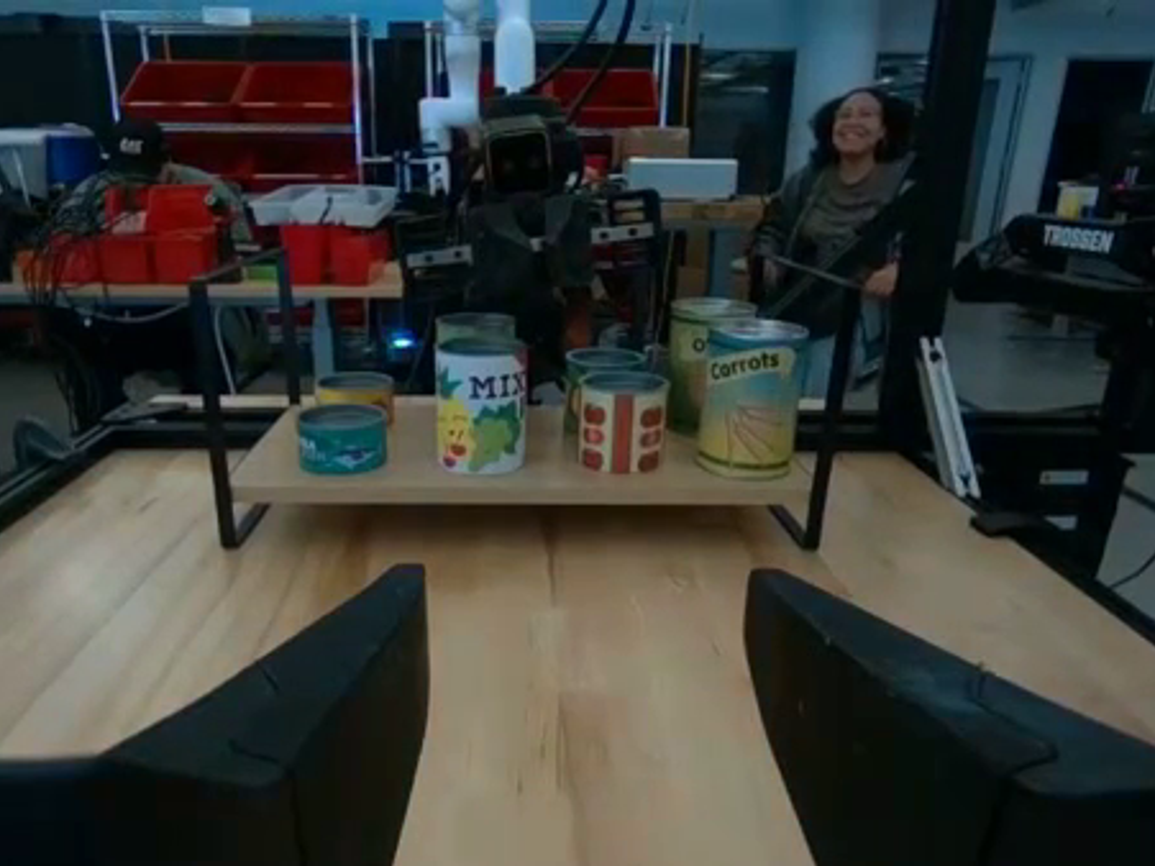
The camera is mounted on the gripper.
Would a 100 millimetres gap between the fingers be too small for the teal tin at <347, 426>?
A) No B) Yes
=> A
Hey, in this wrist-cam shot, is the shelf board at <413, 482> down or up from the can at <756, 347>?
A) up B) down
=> B
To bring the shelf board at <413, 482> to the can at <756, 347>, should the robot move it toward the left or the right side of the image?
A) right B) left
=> A
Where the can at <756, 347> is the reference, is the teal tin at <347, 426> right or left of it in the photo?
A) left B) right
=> A
